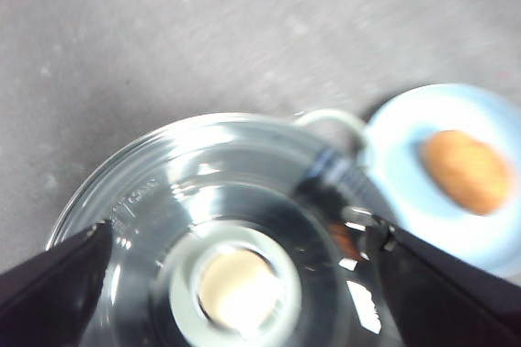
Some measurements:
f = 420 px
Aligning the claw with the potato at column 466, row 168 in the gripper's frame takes 0.209 meters right and 0.084 meters down.
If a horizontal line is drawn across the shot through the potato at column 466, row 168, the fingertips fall below it.
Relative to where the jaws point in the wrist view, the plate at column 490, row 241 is 0.164 meters down.
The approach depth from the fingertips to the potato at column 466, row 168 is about 0.244 meters.
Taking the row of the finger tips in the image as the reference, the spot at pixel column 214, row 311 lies below it.
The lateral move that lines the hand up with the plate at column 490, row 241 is 0.248 meters right.
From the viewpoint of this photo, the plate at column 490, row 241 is 0.417 meters away.
